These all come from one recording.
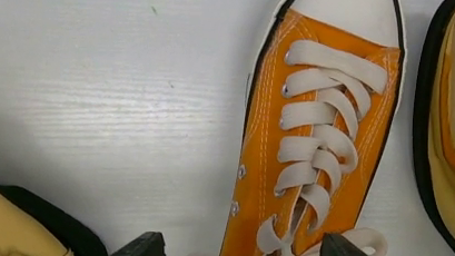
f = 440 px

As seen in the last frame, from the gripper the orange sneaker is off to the right.
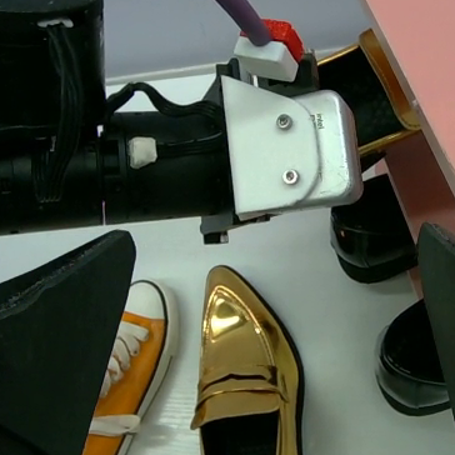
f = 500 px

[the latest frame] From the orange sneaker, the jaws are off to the right as seen in the photo.
